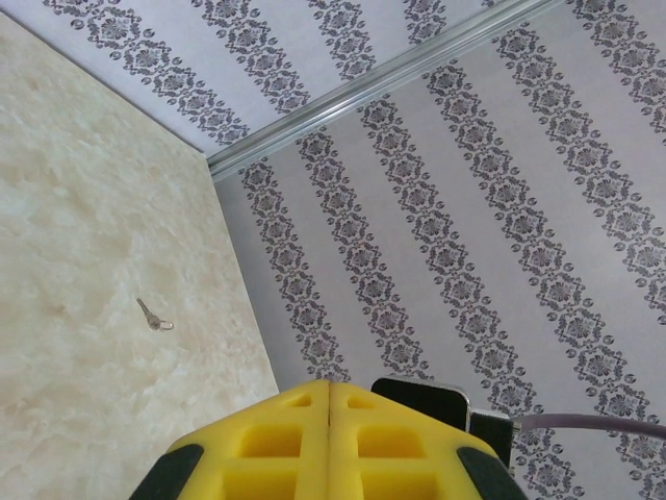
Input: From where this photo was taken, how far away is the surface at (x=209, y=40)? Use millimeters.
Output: ~580 millimeters.
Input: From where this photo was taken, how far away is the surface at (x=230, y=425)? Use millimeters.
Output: ~71 millimeters.
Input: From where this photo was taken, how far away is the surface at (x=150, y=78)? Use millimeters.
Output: ~601 millimeters.
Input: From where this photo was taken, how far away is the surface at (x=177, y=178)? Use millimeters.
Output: ~658 millimeters.
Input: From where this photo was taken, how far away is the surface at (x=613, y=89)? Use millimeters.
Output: ~661 millimeters.
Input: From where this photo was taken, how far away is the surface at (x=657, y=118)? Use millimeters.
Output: ~636 millimeters.
